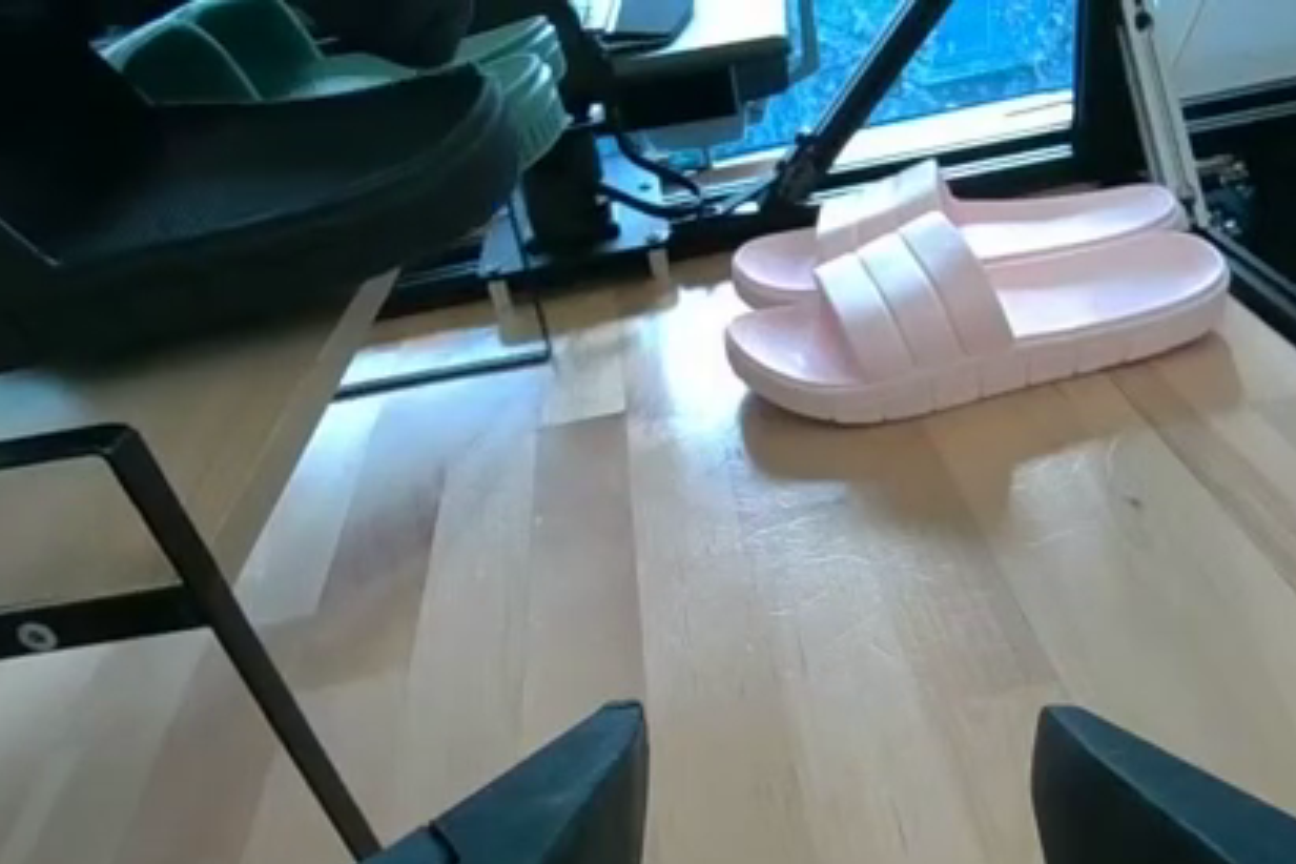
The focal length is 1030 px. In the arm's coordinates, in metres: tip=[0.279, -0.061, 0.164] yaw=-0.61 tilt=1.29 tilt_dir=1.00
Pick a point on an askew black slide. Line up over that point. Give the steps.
Askew black slide: at (20, 222)
Where the gripper would land: below the picture
Error right in the picture ≈ -0.204 m
Error up in the picture ≈ 0.196 m
Picture right, in the arm's axes = (cos(yaw), sin(yaw)) = (cos(-0.61), sin(-0.61)) = (0.820, -0.573)
Picture up, in the arm's axes = (-sin(yaw), cos(yaw)) = (0.573, 0.820)
Move = error right × picture right + error up × picture up = -0.204 × (0.820, -0.573) + 0.196 × (0.573, 0.820) = (-0.055, 0.278) m
New position = tip + move = (0.279, -0.061) + (-0.055, 0.278) = (0.224, 0.217) m
Distance to move = √((-0.055)² + 0.278²) = 0.283 m
Lined up before moving (within 0.02 m)? 0.283 ≥ 0.02, so no
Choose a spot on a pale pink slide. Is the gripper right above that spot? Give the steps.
Pale pink slide: at (938, 329)
Where the gripper would land: below the picture
Error right in the picture ≈ 0.060 m
Error up in the picture ≈ 0.380 m
Picture right, in the arm's axes = (cos(yaw), sin(yaw)) = (cos(-0.61), sin(-0.61)) = (0.820, -0.573)
Picture up, in the arm's axes = (-sin(yaw), cos(yaw)) = (0.573, 0.820)
Move = error right × picture right + error up × picture up = 0.060 × (0.820, -0.573) + 0.380 × (0.573, 0.820) = (0.267, 0.277) m
New position = tip + move = (0.279, -0.061) + (0.267, 0.277) = (0.546, 0.216) m
Distance to move = √(0.267² + 0.277²) = 0.385 m
Lined up (within 0.02 m)? 0.385 ≥ 0.02, so no
